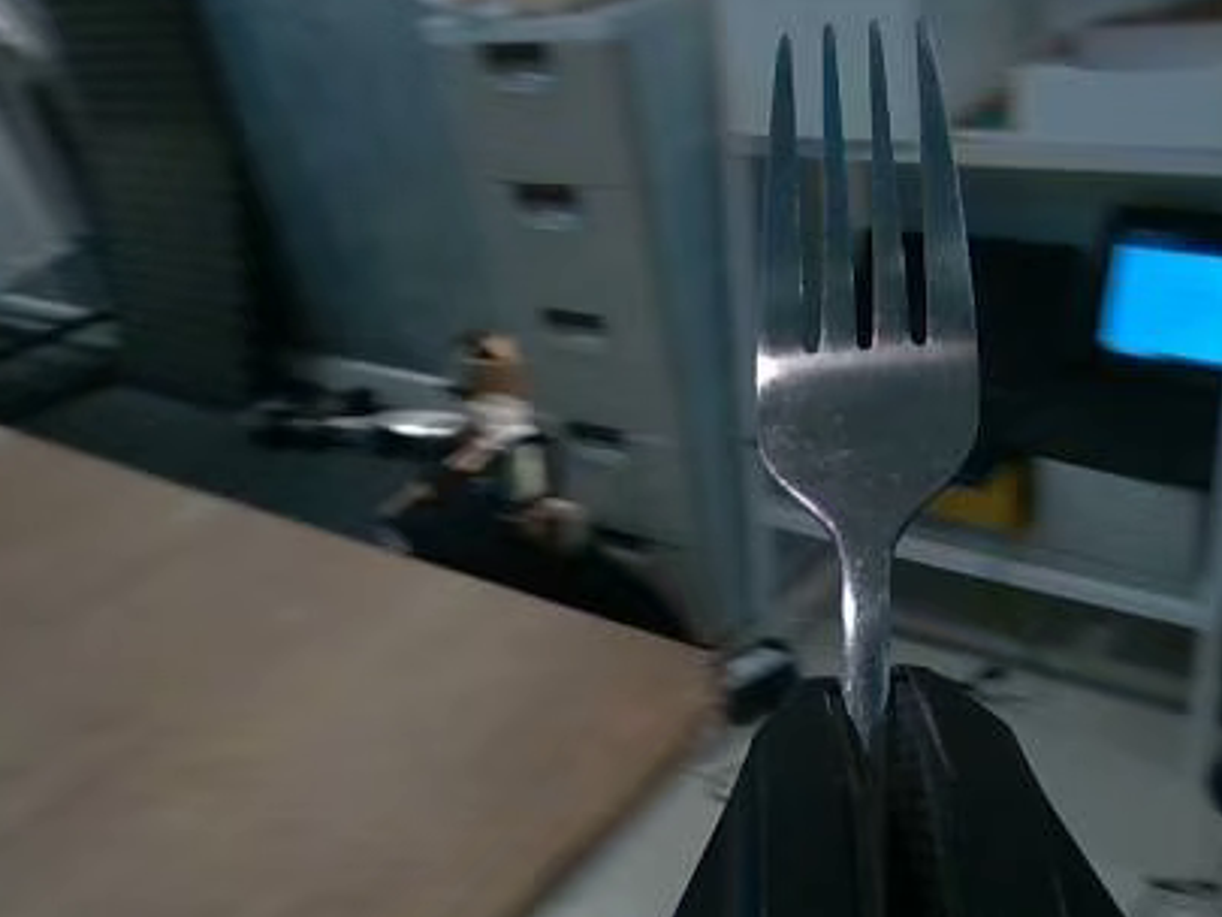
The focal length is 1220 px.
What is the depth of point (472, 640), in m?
0.411
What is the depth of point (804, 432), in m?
0.121
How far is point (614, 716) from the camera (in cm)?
36.5
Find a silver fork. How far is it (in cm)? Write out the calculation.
Position in the image: (864, 417)
Edges: (758, 389), (976, 389)
Span in pixels = 976 - 758 = 218 px
Physical span: about 2.2 cm
Distance from the camera = focal length * physical span / span in pixels = 1220 * 2.2 / 218 = 12.3 cm
